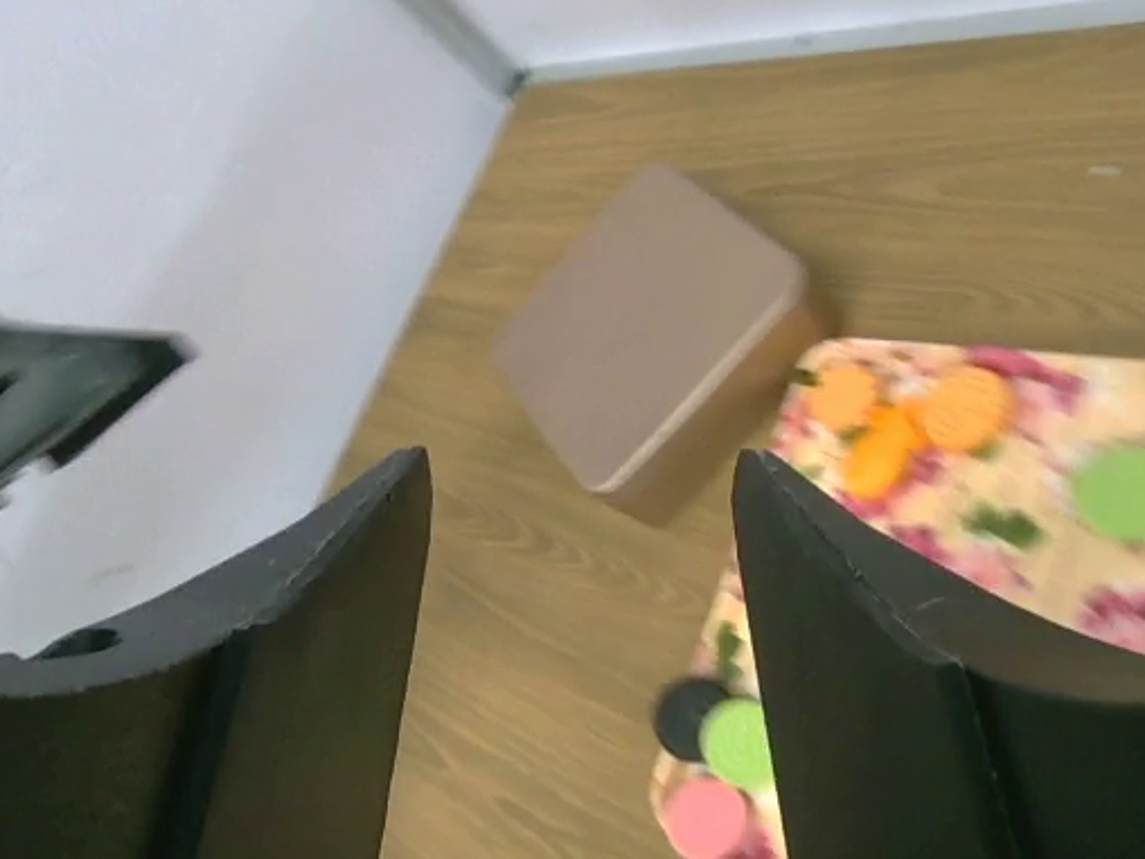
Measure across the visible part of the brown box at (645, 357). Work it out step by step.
Physical size ≈ 19.5 cm
Endpoints: (558, 454), (757, 233)
Size in the image = √((757 − 558)² + (454 − 233)²) = 297 px
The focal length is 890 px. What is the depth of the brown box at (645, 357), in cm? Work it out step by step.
Distance = focal length × physical size / size in the image = 890 × 19.5 / 297 = 58.4 cm
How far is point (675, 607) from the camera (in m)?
0.566
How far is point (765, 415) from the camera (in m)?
0.573
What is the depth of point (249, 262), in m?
0.781
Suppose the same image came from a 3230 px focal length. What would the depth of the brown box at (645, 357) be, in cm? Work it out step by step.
Distance = focal length × physical size / size in the image = 3230 × 19.5 / 297 = 212.1 cm
